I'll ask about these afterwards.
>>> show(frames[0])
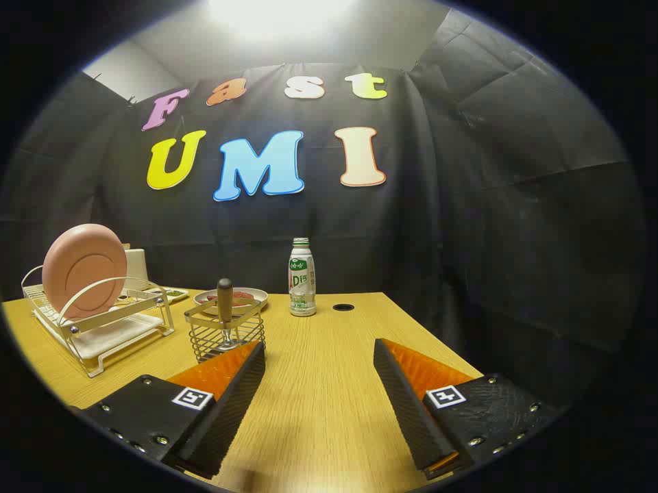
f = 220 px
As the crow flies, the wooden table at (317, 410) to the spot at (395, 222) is 72 cm.
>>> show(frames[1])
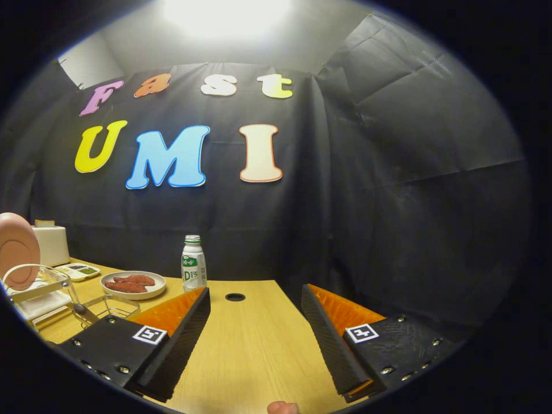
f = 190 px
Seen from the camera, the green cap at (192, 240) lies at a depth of 39 cm.
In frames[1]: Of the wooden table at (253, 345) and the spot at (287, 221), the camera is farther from the spot at (287, 221).
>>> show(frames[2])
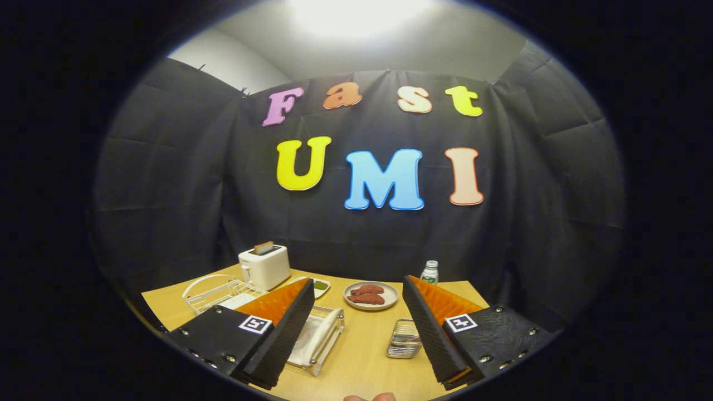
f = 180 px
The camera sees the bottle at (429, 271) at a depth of 51 cm.
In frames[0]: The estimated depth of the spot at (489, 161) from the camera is 51 cm.
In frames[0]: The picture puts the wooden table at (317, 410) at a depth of 16 cm.
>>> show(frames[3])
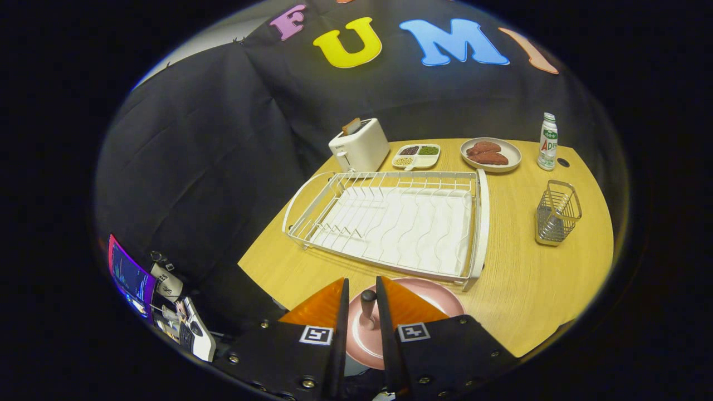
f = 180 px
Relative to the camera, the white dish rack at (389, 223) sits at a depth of 40 cm.
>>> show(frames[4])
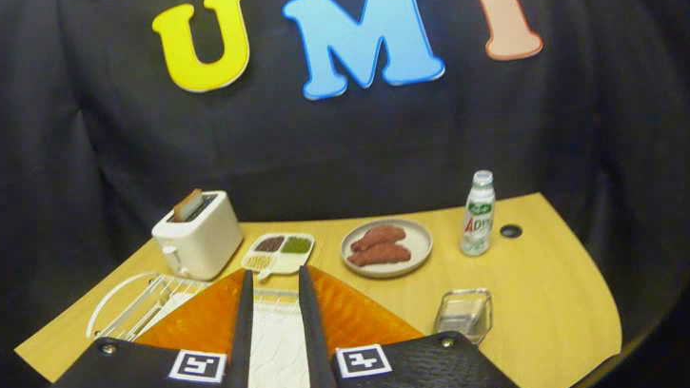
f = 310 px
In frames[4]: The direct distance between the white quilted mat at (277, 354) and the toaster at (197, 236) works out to 33 cm.
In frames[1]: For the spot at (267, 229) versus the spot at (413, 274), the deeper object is the spot at (267, 229).
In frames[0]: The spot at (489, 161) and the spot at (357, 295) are 67 cm apart.
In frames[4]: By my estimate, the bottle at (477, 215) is 56 cm from the camera.
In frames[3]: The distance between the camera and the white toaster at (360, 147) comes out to 52 cm.
